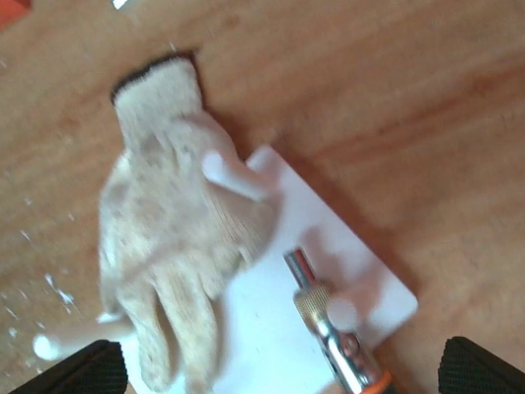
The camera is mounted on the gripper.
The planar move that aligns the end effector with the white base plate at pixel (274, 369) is zero centimetres to the left and nine centimetres down.
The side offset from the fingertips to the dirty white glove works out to six centimetres to the left.
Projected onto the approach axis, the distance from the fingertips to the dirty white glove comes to eleven centimetres.
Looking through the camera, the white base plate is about twenty centimetres away.
